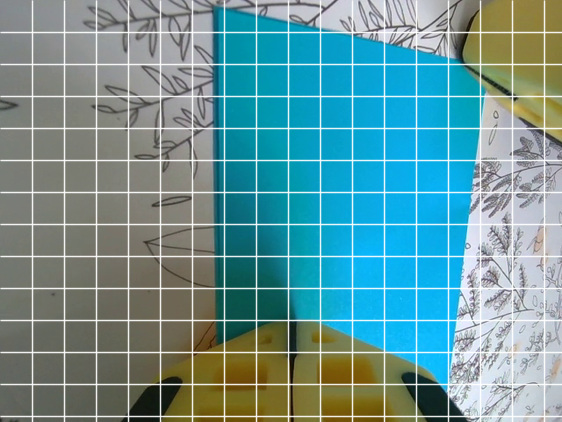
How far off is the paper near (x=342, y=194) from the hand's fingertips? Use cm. ~4.2 centimetres.
